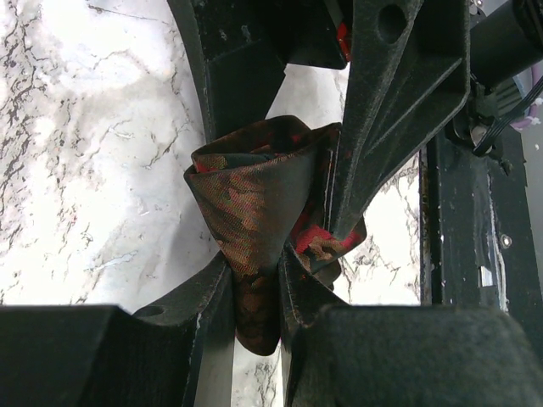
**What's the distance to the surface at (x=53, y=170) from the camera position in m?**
0.155 m.

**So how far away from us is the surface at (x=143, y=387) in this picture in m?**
0.046 m.

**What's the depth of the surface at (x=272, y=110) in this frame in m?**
0.221 m.

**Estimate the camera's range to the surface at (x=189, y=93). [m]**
0.197 m.

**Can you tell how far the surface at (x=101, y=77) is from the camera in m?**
0.176 m.

